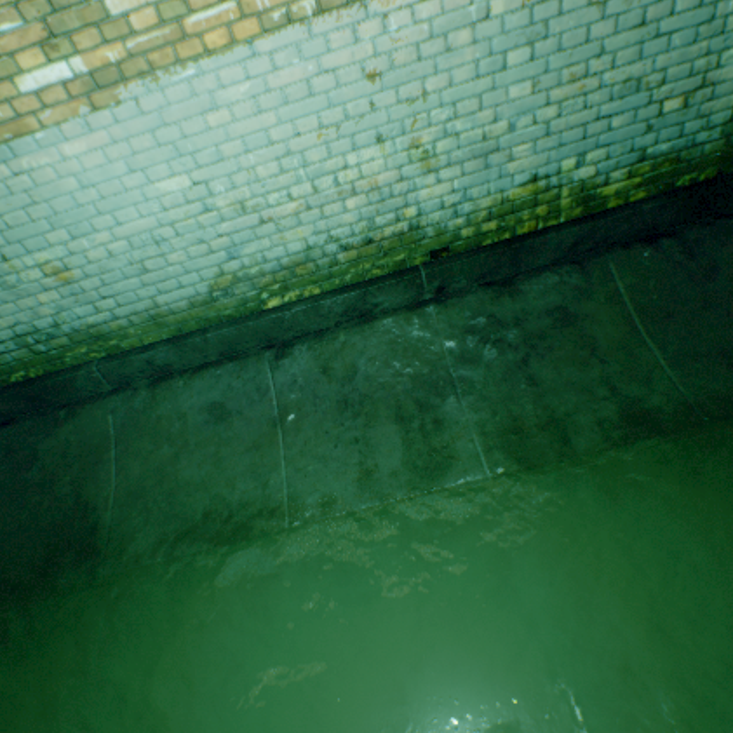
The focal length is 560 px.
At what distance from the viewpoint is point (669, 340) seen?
12.0ft

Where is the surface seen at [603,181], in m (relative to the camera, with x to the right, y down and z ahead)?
(1.57, -1.23, 3.79)

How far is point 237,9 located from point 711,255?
332 centimetres

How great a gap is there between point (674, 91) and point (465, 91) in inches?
51.4

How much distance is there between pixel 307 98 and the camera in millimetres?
3152

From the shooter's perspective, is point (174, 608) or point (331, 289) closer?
point (174, 608)

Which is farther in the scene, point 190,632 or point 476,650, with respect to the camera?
point 190,632

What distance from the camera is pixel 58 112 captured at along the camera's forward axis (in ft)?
9.82

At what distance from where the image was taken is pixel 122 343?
13.4 ft

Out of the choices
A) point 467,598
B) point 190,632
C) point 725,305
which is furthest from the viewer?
point 725,305

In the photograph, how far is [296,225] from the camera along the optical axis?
366cm

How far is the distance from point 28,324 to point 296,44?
2.62 meters

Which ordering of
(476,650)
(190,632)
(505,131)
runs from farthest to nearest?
(505,131), (190,632), (476,650)

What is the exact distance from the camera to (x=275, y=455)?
375 cm

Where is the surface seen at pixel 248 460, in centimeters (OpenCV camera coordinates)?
(-82, 64, 378)

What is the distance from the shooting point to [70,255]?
11.7ft

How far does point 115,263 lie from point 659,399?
3.54 m

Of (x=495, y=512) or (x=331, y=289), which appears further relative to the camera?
(x=331, y=289)

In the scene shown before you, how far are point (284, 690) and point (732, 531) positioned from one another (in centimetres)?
242

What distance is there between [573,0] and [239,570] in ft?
12.3

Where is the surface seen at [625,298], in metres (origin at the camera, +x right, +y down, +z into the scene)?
(1.75, -0.46, 3.84)

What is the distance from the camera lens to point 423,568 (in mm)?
3130

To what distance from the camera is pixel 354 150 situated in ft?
11.1
